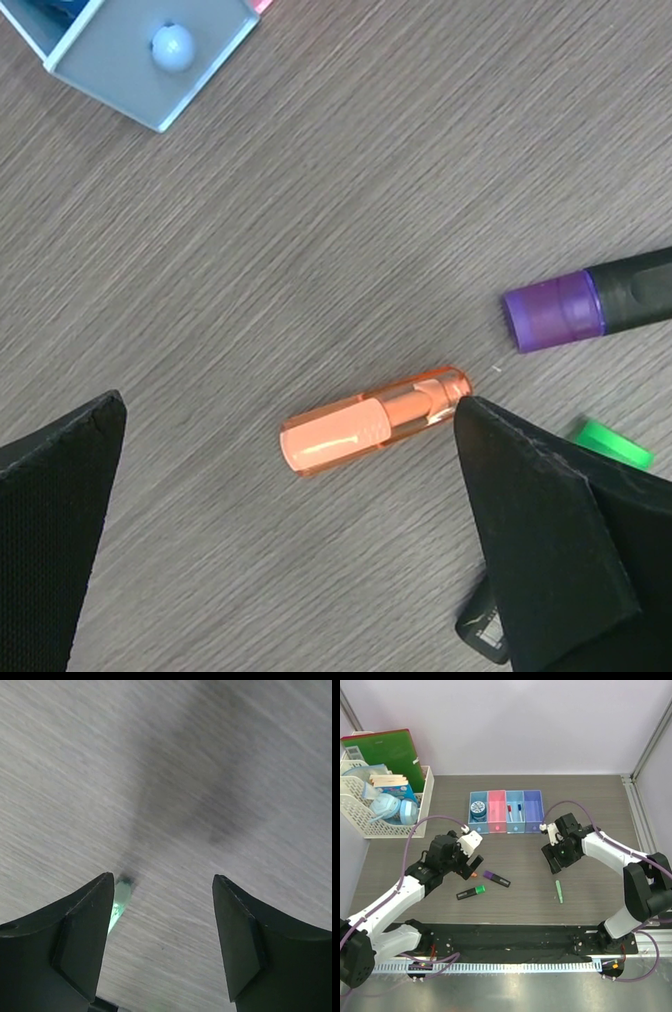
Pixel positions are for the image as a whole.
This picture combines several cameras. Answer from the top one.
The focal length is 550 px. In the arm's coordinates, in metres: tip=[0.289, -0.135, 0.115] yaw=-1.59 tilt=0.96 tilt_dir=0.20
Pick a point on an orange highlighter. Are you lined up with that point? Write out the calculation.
Orange highlighter: pixel (374, 420)
Going straight down, the gripper lands at: (359, 391)
Offset right in the picture ≈ 0.007 m
Offset up in the picture ≈ -0.012 m
Picture right, in the arm's axes = (cos(yaw), sin(yaw)) = (cos(-1.59), sin(-1.59)) = (-0.019, -1.000)
Picture up, in the arm's axes = (-sin(yaw), cos(yaw)) = (1.000, -0.019)
Move = offset right × picture right + offset up × picture up = 0.007 × (-0.019, -1.000) + (-0.012) × (1.000, -0.019) = (-0.012, -0.007) m
Target = tip + move = (0.289, -0.135) + (-0.012, -0.007) = (0.277, -0.142) m
Length of the move = √((-0.012)² + (-0.007)²) = 0.014 m
Lined up (within 0.02 m)? 0.014 < 0.02, so yes
